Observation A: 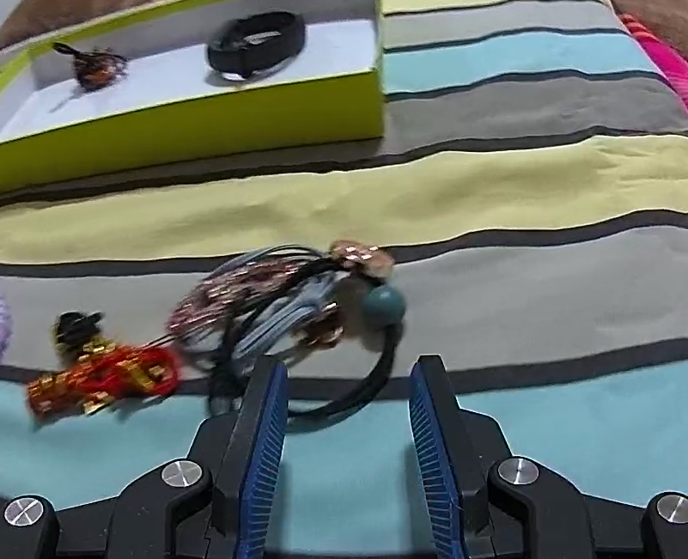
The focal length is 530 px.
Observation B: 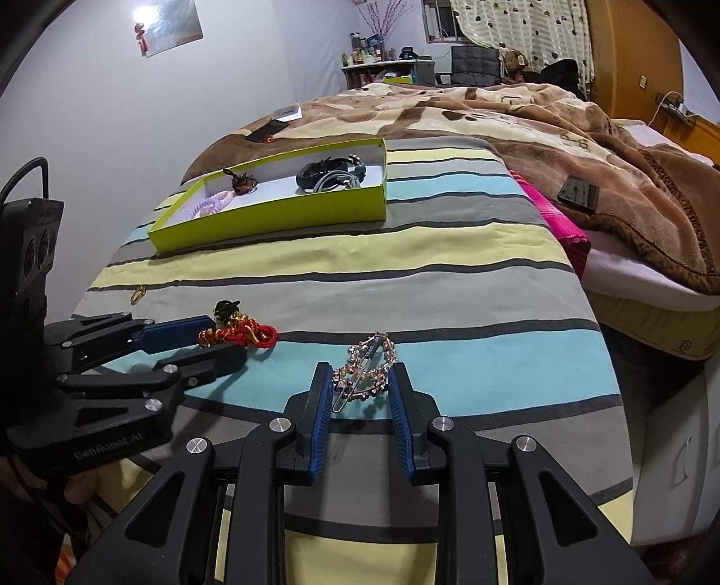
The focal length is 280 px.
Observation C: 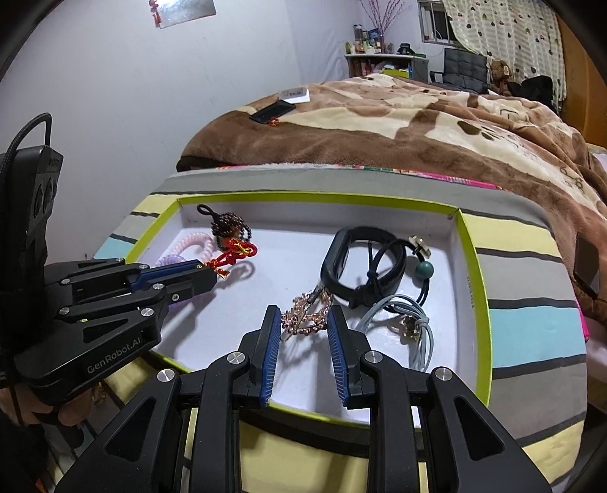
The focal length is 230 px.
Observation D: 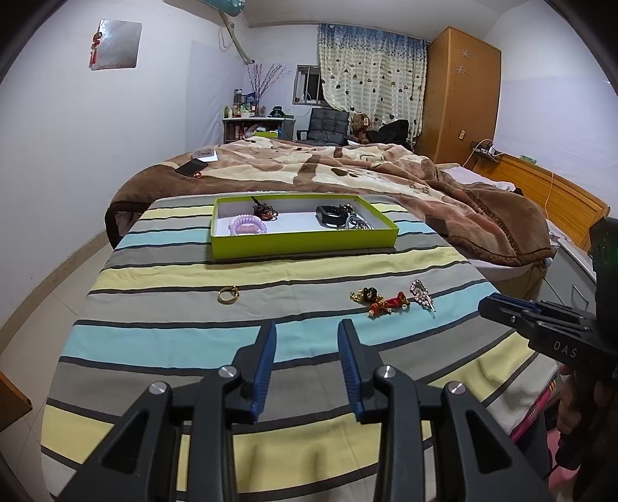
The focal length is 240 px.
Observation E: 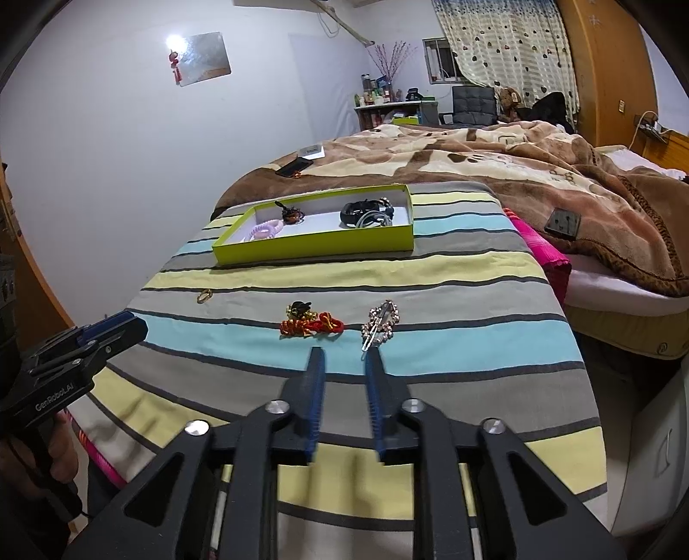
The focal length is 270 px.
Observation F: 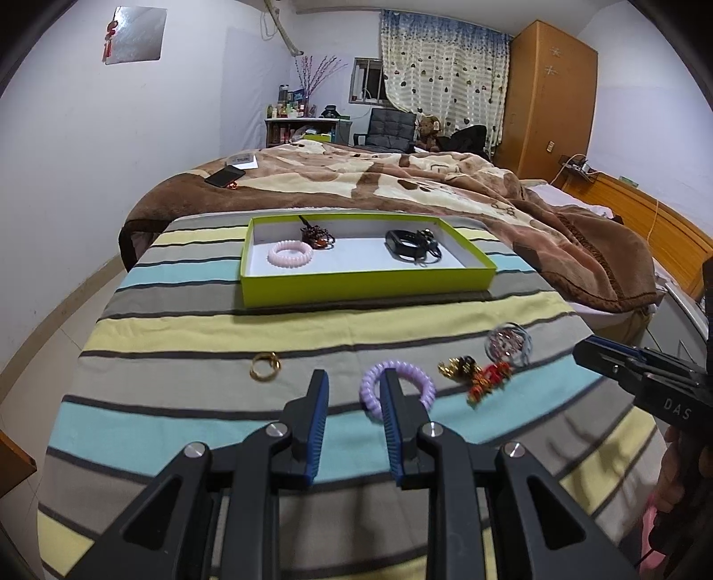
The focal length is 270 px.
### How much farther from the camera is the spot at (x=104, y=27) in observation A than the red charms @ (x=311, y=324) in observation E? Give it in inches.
3.7 in

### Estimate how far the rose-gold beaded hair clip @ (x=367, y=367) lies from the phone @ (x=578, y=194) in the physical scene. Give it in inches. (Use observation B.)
20.1 in

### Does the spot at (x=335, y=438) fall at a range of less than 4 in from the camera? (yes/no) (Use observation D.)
no

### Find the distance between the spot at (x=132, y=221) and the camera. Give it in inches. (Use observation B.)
42.9 in

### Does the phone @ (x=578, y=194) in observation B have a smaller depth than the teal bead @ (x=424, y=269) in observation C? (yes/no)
no

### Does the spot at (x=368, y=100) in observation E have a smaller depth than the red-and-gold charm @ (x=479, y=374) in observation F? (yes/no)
no

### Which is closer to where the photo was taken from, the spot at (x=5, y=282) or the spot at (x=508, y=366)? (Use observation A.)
the spot at (x=508, y=366)

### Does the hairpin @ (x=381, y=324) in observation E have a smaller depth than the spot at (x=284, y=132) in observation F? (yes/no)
yes

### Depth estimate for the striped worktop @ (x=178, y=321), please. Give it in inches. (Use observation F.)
8.3 in

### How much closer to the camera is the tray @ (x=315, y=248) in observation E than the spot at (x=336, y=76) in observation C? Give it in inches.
56.4 in

